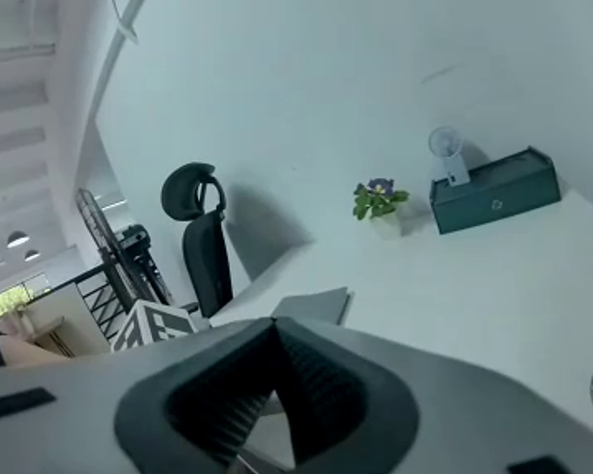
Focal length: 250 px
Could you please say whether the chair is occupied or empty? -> The chair is empty.
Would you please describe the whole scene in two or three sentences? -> A gripper reaches over a white table in a bright room with white walls. On the table are a flat grey object, a small potted plant with a purple flower, a dark green box and a small pale fan-like item. A black chair with a headrest stands beyond the table, with railings and hanging lamps in the background.
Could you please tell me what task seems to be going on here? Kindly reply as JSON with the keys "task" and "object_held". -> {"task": "a gripper is positioned over a white tabletop, near a flat grey object; the exact task is unclear", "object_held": null}
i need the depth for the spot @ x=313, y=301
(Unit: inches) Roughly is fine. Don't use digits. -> Eighteen inches.
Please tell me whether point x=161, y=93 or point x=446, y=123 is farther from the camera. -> Point x=161, y=93.
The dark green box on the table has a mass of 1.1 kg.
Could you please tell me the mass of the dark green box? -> 1.1 kg
